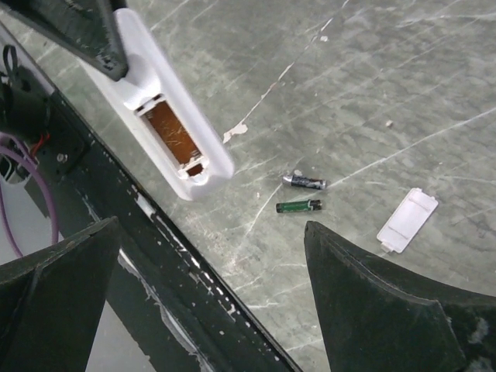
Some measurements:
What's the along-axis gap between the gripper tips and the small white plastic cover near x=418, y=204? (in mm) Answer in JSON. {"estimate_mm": 94}
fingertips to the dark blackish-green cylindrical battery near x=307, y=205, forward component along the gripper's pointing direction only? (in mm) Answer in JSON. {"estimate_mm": 110}
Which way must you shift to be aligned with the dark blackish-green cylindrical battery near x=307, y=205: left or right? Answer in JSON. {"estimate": "right"}
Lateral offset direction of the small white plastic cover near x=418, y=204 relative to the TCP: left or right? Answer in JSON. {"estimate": "right"}
